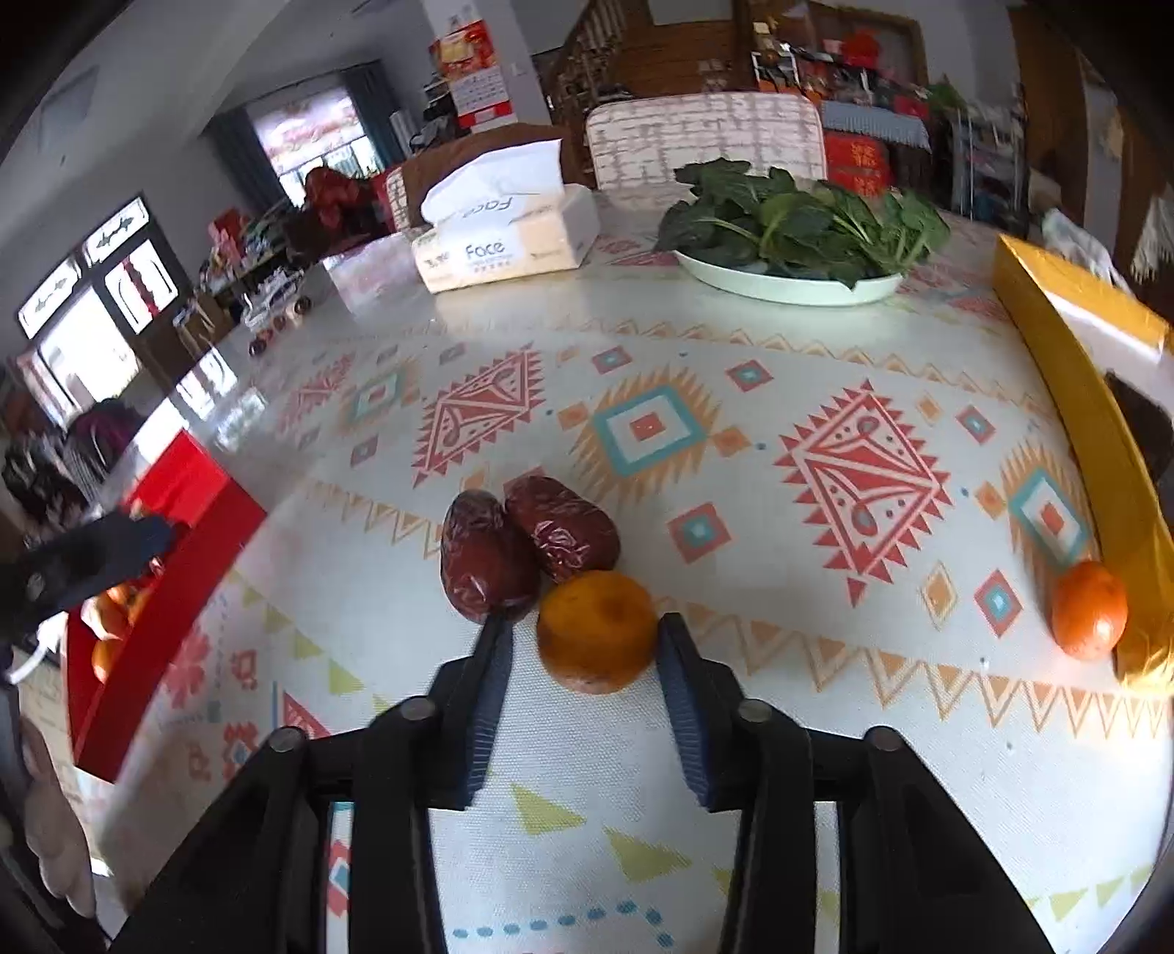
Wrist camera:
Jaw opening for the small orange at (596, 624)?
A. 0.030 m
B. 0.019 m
A
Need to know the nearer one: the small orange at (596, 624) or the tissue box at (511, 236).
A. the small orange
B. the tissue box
A
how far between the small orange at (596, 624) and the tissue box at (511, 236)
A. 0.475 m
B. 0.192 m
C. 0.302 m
C
